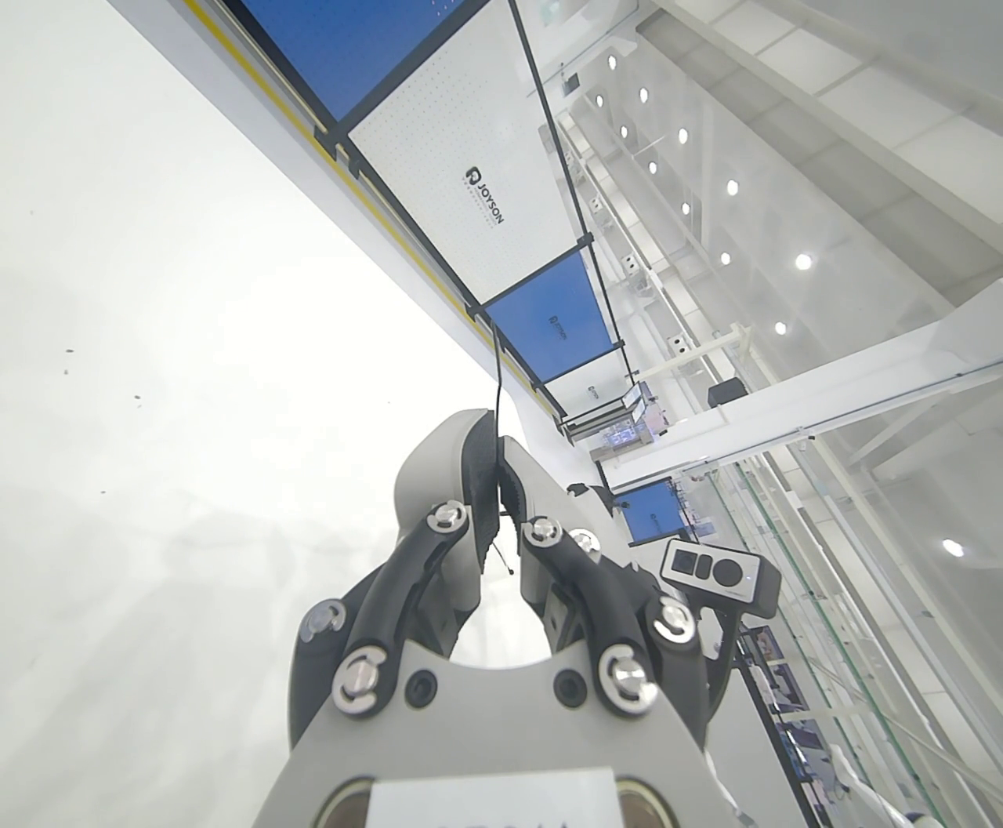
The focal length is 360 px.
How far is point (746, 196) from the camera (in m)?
3.426
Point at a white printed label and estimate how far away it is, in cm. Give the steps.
Position in the image: (559, 797)
Endpoints: (371, 797), (617, 797)
Apparent size = 617 − 371 = 246 px
Physical size ≈ 3.3 cm
Depth = focal length × physical size ÷ apparent size = 360 × 3.3 ÷ 246 = 4.8 cm
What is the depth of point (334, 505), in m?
0.262
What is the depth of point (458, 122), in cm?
170.1
